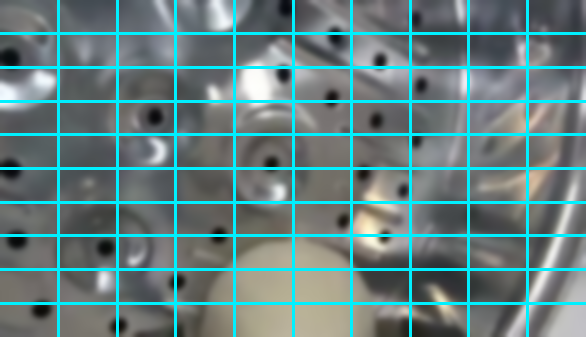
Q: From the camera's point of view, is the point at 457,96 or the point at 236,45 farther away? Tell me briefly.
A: It's the point at 457,96.
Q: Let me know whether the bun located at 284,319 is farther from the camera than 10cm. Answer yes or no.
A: yes
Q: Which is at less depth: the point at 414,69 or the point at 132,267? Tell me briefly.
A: That's the point at 132,267.
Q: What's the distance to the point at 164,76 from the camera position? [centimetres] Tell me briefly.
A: About 20.3cm from the camera.
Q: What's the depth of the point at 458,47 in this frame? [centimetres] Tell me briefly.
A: Looks like 25.1cm.
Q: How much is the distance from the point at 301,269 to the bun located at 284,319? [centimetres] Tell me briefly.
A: The distance is about 2.2cm.
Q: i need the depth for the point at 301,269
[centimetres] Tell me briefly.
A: 23.7cm, roughly.
